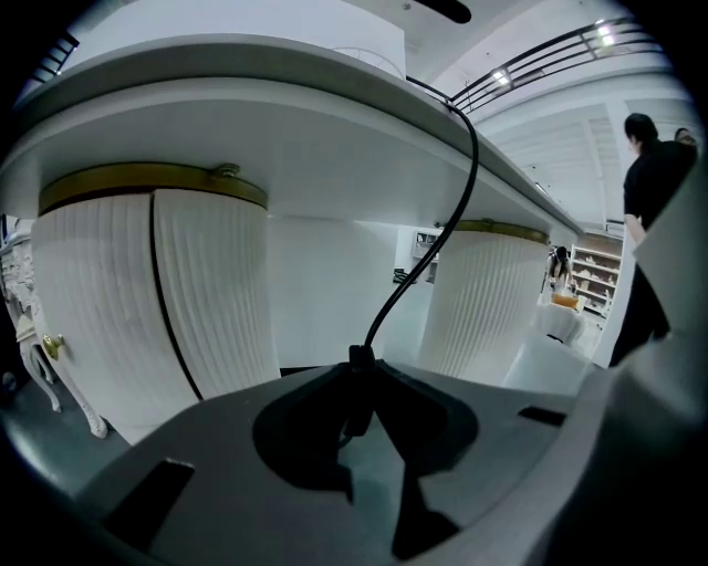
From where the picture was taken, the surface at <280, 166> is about 13 cm away.
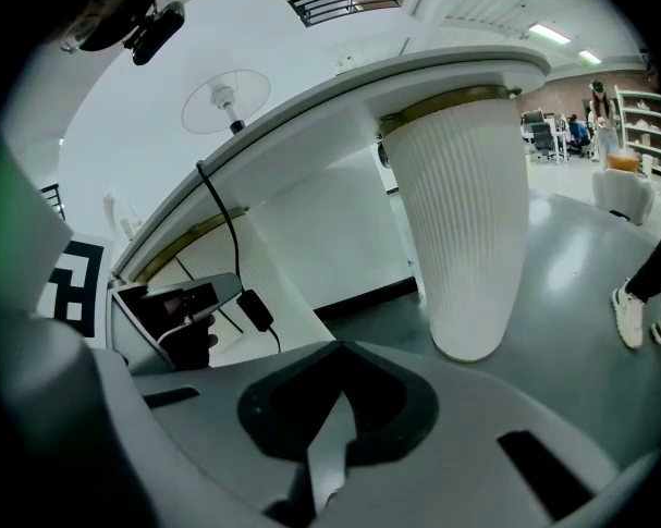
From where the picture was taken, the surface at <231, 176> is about 17 cm away.
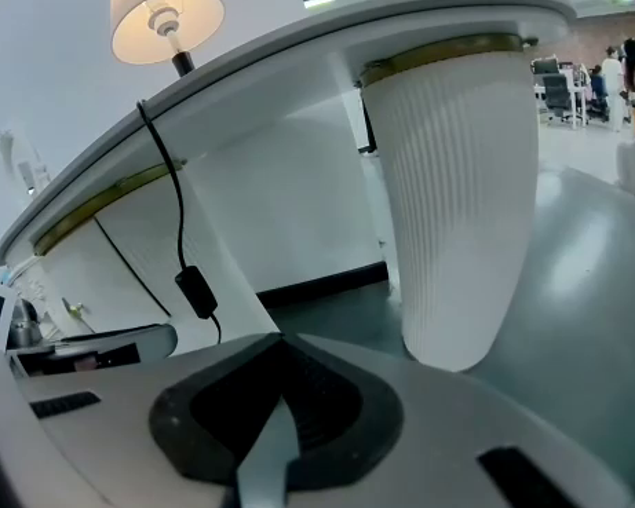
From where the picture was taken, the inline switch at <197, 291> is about 20 cm away.
